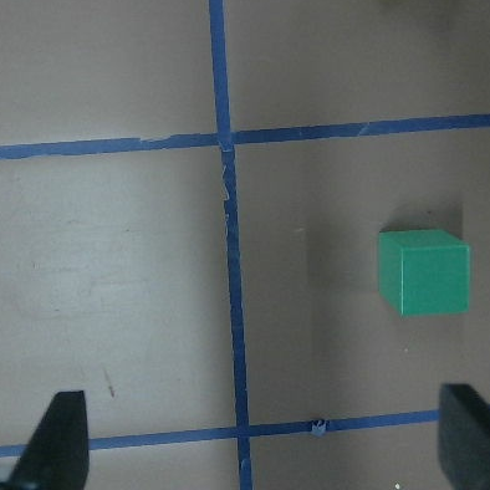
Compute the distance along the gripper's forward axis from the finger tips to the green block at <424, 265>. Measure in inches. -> approx. 9.4 inches
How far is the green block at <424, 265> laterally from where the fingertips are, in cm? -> right: 13.4 centimeters
